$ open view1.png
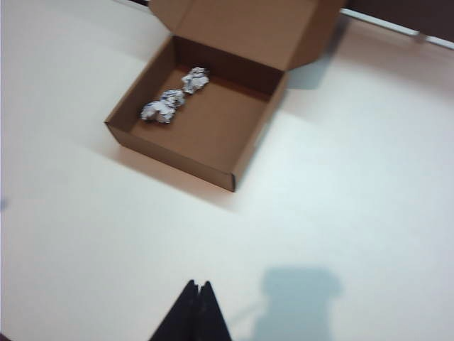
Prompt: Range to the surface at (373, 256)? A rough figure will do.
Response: 17 inches.

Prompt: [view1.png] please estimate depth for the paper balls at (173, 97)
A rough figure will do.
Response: 21 inches.

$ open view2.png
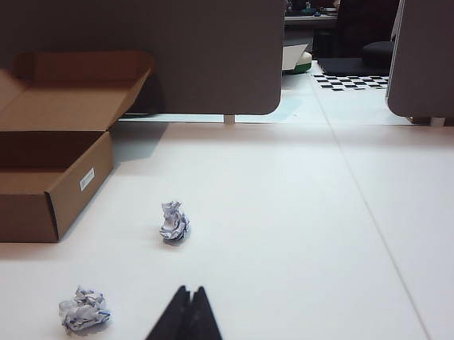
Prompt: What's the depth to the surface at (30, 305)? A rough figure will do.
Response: 13 inches.

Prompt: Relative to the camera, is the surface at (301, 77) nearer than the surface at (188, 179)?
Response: No.

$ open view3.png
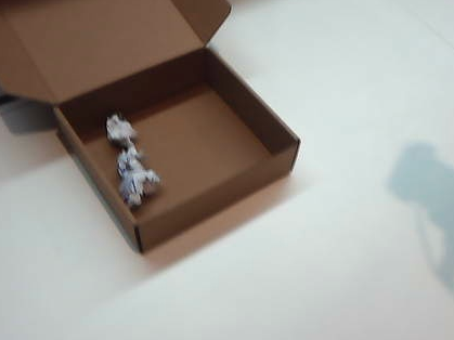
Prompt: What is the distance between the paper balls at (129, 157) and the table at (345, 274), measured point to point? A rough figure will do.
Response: 11 inches.

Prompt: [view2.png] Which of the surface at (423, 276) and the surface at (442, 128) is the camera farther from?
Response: The surface at (442, 128).

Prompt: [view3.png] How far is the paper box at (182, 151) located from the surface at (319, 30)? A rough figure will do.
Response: 12 inches.

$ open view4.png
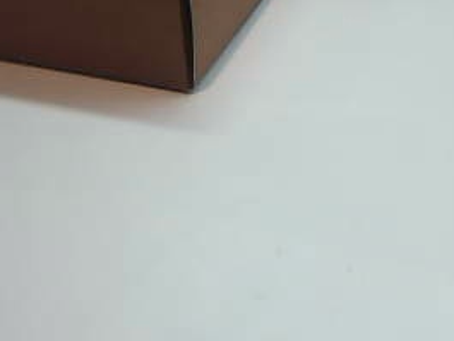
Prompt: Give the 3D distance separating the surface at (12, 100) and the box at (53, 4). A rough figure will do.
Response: 2 inches.

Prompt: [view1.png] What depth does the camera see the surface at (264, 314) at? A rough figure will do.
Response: 16 inches.

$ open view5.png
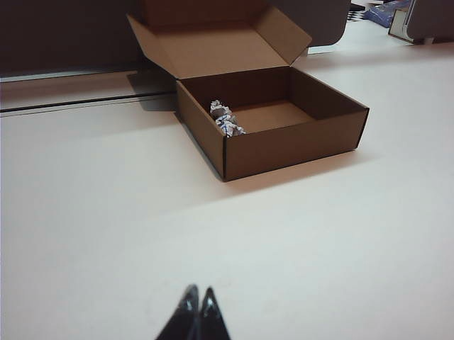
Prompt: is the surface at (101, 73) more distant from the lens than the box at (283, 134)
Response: Yes.

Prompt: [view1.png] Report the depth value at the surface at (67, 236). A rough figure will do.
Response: 18 inches.

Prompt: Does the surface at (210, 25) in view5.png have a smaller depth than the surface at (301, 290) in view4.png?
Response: No.

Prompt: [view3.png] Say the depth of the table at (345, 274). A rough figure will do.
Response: 20 inches.

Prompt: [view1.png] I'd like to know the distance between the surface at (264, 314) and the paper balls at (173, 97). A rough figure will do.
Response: 14 inches.

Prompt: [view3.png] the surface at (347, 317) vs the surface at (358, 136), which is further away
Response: The surface at (358, 136).

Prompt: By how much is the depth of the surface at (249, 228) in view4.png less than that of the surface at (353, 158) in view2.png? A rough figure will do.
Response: 10 inches.

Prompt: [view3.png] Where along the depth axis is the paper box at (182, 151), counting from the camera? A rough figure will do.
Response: 24 inches.

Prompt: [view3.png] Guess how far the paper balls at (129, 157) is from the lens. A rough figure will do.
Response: 22 inches.

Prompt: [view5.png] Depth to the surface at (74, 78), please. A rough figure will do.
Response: 25 inches.

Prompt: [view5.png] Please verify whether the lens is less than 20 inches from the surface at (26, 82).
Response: No.

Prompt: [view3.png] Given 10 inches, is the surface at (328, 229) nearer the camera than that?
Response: No.

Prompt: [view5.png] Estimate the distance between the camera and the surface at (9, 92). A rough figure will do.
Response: 23 inches.

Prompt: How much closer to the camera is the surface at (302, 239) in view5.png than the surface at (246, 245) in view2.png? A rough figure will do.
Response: 3 inches.

